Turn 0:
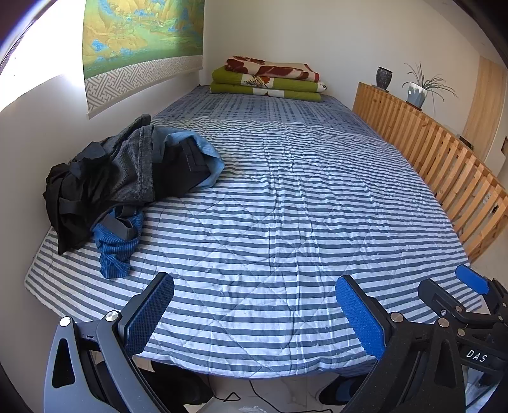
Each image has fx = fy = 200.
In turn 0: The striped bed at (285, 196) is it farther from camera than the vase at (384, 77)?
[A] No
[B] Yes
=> [A]
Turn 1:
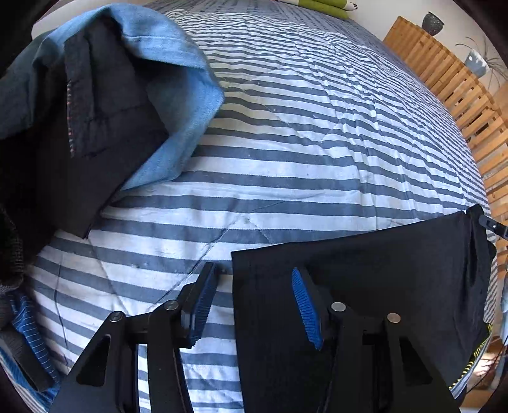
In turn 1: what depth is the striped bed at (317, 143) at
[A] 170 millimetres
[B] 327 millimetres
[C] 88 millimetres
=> [A]
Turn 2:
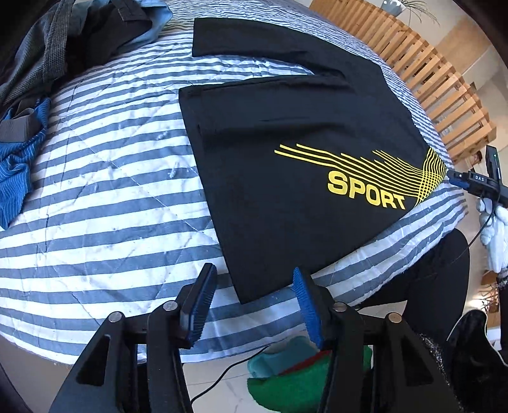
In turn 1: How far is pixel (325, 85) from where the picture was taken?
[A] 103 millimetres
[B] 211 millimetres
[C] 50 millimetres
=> [B]
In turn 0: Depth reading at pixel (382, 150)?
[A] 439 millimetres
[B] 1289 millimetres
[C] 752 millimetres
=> [C]
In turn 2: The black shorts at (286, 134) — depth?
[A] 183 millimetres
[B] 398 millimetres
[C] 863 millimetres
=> [A]
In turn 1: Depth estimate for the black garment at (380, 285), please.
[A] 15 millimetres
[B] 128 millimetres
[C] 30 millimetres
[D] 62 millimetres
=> [B]
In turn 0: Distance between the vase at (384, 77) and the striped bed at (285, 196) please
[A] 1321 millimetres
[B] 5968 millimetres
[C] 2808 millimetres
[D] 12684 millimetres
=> [A]
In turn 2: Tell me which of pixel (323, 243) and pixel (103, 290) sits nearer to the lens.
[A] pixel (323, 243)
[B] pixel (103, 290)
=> [B]
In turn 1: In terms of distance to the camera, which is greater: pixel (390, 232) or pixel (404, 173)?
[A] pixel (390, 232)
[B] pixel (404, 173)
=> [B]
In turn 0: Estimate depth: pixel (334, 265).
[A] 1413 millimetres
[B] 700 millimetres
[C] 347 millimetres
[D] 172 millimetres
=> [C]
